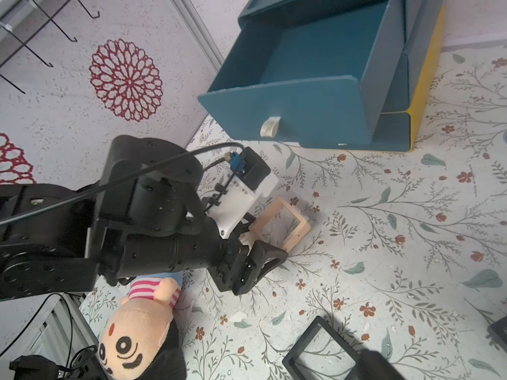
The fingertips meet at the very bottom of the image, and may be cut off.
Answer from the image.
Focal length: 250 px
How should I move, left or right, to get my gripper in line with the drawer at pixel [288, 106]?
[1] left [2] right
[2] right
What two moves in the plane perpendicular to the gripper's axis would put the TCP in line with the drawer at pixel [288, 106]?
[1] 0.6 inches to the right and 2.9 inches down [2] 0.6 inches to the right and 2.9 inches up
[2] 0.6 inches to the right and 2.9 inches up
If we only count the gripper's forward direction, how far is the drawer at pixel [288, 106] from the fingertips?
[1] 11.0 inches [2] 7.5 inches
[2] 7.5 inches
